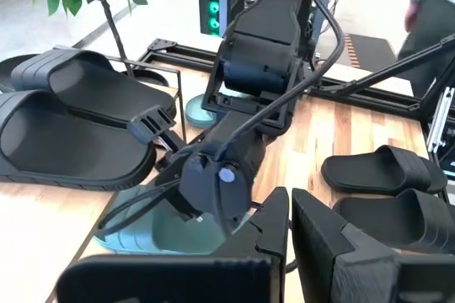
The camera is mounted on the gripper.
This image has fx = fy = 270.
The physical width of the black rubber slide seen at (383, 172) comes out to 10.3 cm.
The black rubber slide seen at (383, 172) has a depth from the camera of 54.9 cm.
The strap seen at (32, 72) lies at roughly 32.3 cm from the camera.
